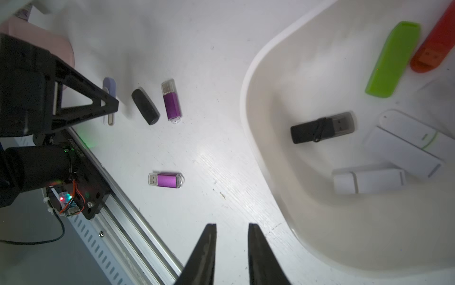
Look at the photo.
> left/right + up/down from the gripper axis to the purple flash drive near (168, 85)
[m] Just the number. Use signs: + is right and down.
[-0.079, -0.056]
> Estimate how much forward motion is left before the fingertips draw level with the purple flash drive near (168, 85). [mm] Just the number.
151
